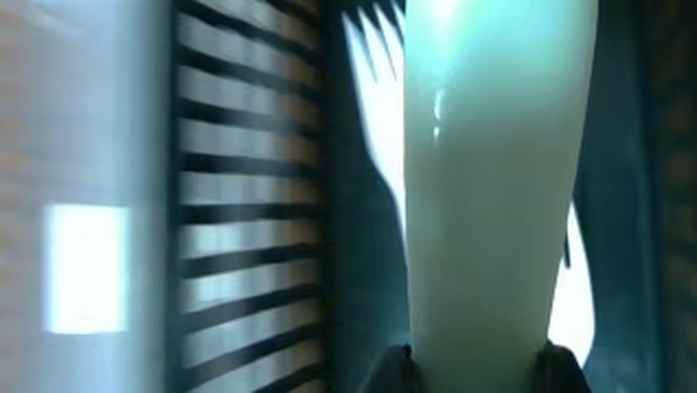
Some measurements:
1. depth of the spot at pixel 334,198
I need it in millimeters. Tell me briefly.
Along the camera's viewing axis, the spot at pixel 334,198 is 224 mm out.
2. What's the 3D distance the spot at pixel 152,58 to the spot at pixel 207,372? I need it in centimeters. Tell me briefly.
From the spot at pixel 152,58 to the spot at pixel 207,372 it is 7.6 cm.
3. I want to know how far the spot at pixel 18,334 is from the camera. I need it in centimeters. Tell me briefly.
Looking through the camera, the spot at pixel 18,334 is about 27.1 cm away.
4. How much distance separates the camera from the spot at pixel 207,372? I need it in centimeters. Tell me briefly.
From the lens, the spot at pixel 207,372 is about 18.3 cm away.
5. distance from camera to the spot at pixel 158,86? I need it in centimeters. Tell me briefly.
Looking through the camera, the spot at pixel 158,86 is about 16.9 cm away.
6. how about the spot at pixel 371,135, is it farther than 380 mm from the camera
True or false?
false
